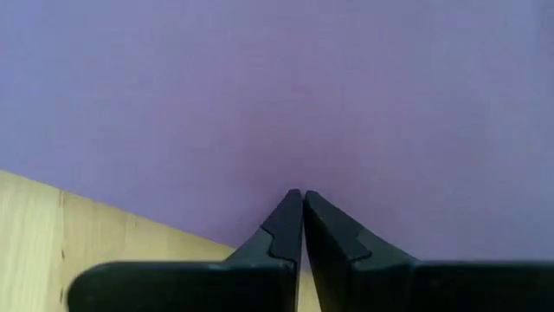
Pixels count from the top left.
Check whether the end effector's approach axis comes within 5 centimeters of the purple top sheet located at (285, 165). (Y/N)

Y

